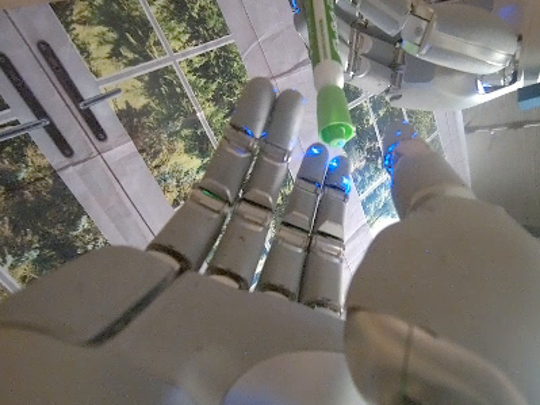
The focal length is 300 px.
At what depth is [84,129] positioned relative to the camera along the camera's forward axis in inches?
18.72

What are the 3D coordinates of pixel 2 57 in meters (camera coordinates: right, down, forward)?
(-0.316, -0.159, 0.434)

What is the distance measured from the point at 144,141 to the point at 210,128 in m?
0.11

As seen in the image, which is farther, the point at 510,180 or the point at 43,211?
the point at 510,180

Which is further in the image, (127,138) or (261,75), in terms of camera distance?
(261,75)

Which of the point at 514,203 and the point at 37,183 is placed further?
the point at 514,203

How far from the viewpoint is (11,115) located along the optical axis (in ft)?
1.45

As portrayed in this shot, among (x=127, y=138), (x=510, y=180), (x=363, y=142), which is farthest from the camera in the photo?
(x=510, y=180)

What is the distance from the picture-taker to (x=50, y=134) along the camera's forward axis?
0.46 meters

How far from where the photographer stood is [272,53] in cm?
60.9

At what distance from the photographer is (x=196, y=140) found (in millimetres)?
551

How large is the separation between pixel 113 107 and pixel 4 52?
0.379 ft

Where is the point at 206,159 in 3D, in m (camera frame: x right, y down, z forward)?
(-0.106, -0.069, 0.561)

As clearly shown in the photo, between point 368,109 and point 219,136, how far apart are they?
387 millimetres

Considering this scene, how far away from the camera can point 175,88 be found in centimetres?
53.0

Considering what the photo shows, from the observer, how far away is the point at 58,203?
46.8cm

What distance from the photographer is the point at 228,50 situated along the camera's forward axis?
568 mm

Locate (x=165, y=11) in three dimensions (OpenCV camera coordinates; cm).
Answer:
(-15.4, -27.1, 51.8)

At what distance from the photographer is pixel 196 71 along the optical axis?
545 mm

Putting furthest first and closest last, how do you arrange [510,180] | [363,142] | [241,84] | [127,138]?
[510,180] → [363,142] → [241,84] → [127,138]

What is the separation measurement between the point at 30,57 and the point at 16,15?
4.3cm

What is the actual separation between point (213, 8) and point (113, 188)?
321mm

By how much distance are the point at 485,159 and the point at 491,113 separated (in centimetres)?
27.0
